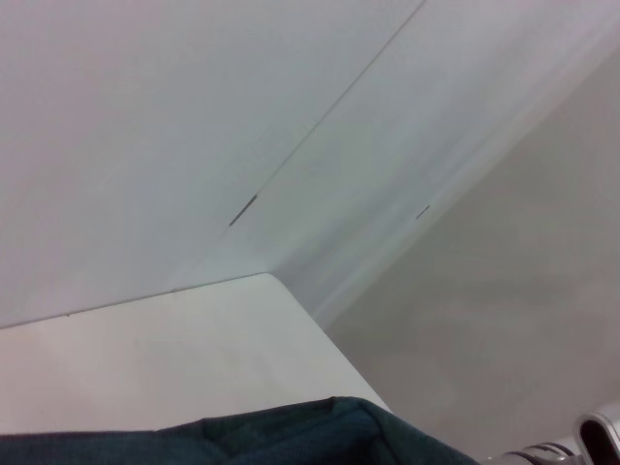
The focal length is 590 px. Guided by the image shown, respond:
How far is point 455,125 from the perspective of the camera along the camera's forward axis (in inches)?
35.80

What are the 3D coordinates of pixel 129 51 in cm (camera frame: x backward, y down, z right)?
(-32.1, -9.9, -9.4)

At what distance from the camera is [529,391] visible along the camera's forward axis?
1660 mm

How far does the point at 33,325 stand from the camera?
0.48 m

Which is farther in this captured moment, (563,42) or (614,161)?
(614,161)

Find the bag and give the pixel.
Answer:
(292, 437)

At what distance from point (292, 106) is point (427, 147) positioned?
1.484ft

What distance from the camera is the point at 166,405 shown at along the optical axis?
519mm

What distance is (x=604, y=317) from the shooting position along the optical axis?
5.160 ft

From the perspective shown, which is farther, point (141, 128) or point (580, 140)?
point (580, 140)

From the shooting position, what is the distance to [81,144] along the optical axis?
1.161 ft

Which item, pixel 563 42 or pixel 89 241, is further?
pixel 563 42

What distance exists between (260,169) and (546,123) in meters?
1.24

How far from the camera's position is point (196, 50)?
0.36 meters

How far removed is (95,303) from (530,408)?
1.46m

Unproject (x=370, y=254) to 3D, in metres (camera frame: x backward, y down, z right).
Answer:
(-1.309, 0.042, 0.148)

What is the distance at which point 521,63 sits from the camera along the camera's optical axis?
2.900 feet

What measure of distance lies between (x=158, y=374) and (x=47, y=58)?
0.33 m
